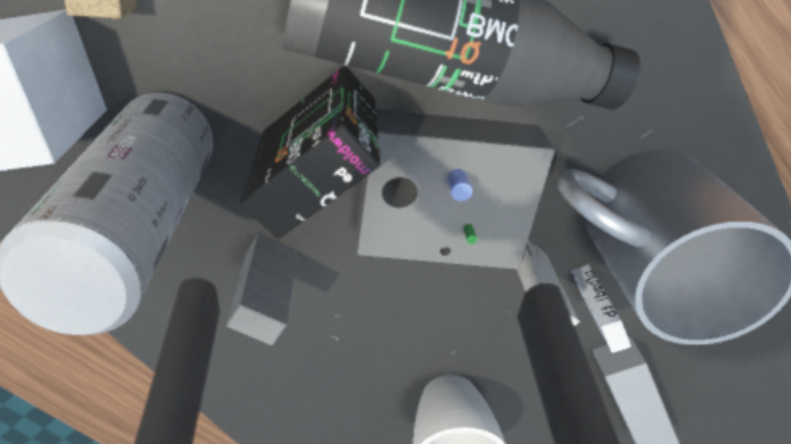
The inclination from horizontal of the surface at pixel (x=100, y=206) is 90°.
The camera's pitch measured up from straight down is 34°.
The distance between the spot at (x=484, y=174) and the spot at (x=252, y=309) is 140 mm.
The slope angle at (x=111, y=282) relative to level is 1°.
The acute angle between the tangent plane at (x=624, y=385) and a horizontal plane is 0°.
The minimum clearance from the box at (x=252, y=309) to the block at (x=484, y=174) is 42 mm.
